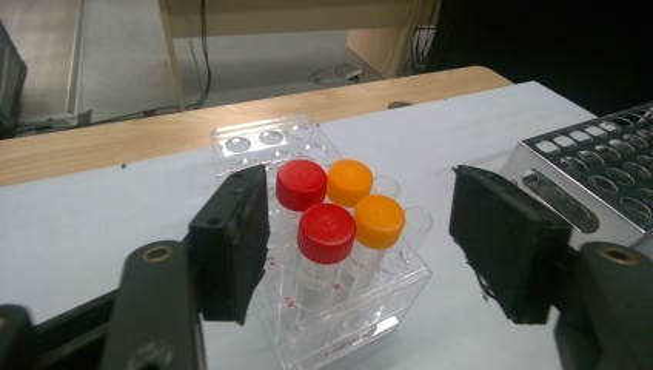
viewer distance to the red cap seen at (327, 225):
11.9 cm
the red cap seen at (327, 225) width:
2.0 cm
